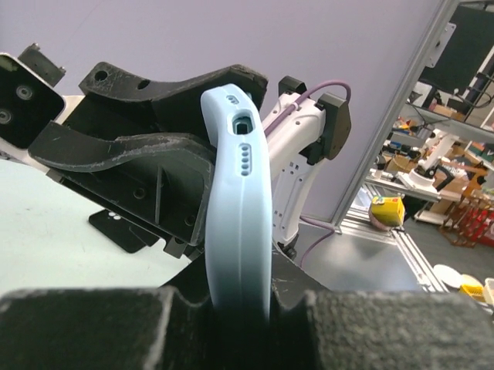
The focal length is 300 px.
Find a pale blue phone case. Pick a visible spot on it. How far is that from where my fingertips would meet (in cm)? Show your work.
Where the fingertips would meet: pixel (246, 222), depth: about 14.9 cm
Pale blue phone case: pixel (239, 217), depth: about 5.9 cm
Ahead = object depth - fingertip depth = 5.9 - 14.9 = -9.0 cm
Right of the fingertips: about 0.0 cm
Down from the fingertips: about -1.2 cm
Distance = sqrt(ahead^2 + right^2 + down^2) = sqrt((-9.0)^2 + 0.0^2 + (-1.2)^2) = 9.1 cm
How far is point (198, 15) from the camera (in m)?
0.696
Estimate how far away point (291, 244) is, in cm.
59.5
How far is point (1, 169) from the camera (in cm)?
75.8
